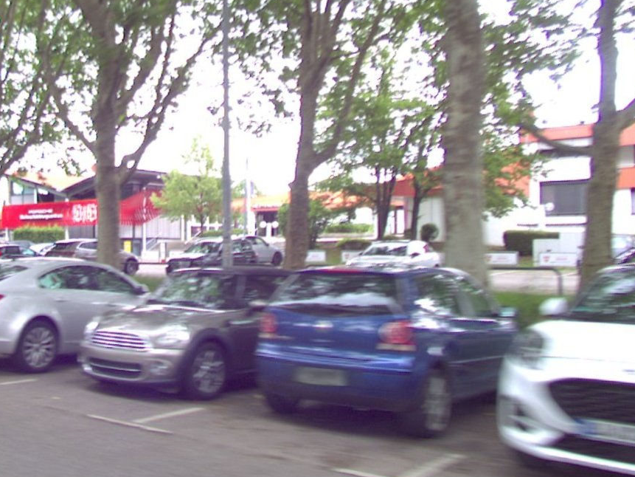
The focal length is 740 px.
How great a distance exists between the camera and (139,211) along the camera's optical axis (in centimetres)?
5878

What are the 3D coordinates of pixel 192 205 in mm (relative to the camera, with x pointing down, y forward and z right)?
(-2040, 46466, -7998)

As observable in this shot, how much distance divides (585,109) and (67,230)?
155 feet

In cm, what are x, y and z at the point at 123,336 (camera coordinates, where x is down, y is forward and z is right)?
(100, 752, -203)

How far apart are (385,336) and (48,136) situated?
31.7 m

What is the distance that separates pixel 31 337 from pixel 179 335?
2440 mm

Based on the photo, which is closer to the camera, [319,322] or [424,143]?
[319,322]

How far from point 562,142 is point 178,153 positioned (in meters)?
33.3

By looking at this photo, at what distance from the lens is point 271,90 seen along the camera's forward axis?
29.1 meters

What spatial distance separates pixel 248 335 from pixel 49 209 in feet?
181

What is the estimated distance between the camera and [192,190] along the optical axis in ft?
156

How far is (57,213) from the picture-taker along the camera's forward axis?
5735 cm

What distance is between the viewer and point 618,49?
54.4 ft

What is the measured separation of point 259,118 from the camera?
30.6 metres

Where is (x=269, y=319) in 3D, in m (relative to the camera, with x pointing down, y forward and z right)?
(0.73, 6.93, -0.46)

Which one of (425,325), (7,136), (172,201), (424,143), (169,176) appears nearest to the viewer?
(425,325)

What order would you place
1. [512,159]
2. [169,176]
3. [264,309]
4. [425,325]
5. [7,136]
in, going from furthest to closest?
[169,176] > [512,159] > [7,136] > [264,309] > [425,325]

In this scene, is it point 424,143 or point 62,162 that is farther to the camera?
point 424,143

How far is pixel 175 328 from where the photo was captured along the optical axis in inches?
296

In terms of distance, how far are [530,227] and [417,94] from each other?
472 inches

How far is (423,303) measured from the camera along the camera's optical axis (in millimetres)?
6546

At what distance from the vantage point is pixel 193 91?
98.9ft
